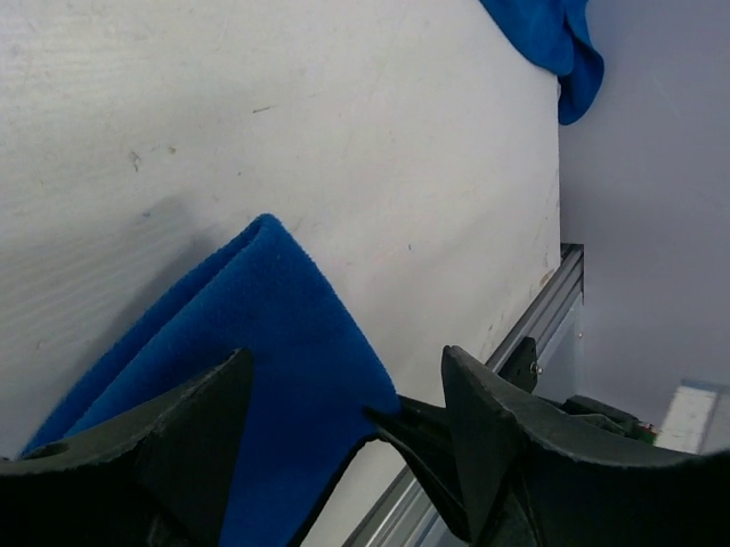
Question: I want to know how far pixel (43,140) is from the camera. Give it in m. Leave out the unit.
Answer: 0.142

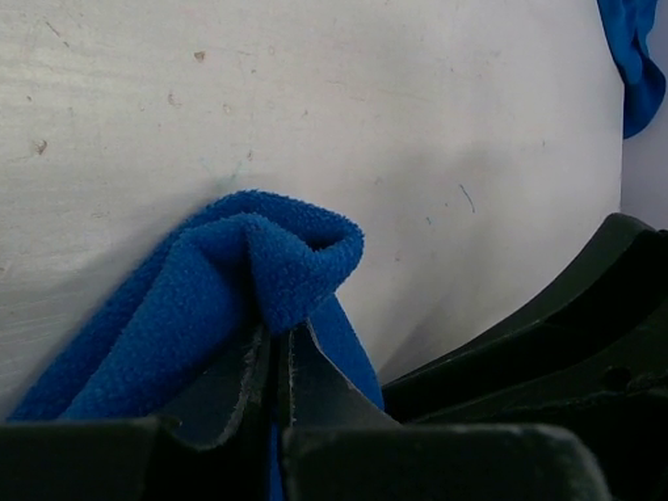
Question: I want to know how far pixel (121,165) is from the camera. Give it in m. Leave out the unit.
Answer: 0.120

